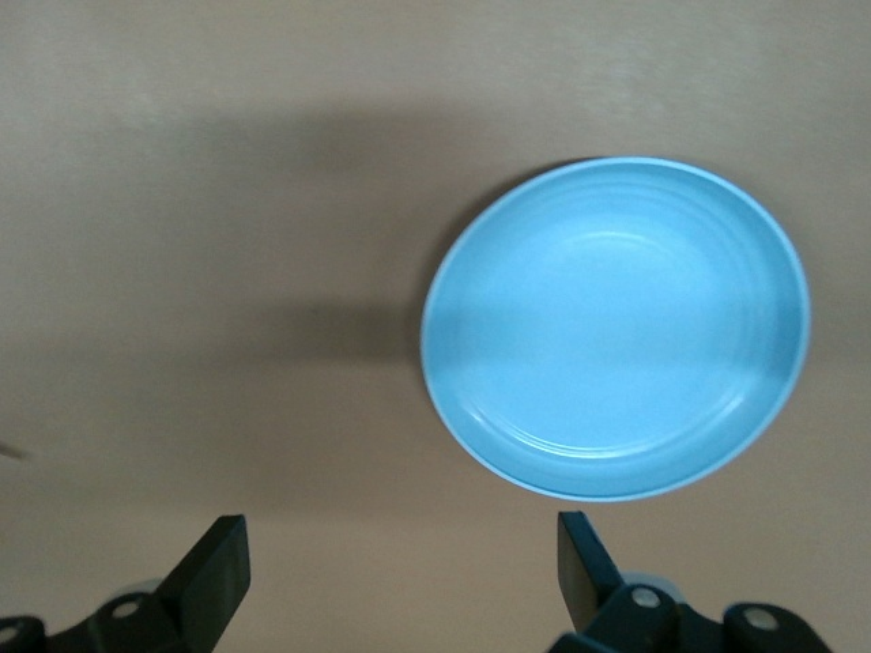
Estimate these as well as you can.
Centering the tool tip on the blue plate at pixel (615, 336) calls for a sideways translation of 11.1 centimetres right.
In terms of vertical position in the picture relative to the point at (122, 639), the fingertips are further up.
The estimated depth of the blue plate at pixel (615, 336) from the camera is 29.4 centimetres.
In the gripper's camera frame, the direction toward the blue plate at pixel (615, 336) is up.
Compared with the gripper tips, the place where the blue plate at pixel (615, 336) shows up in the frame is higher.
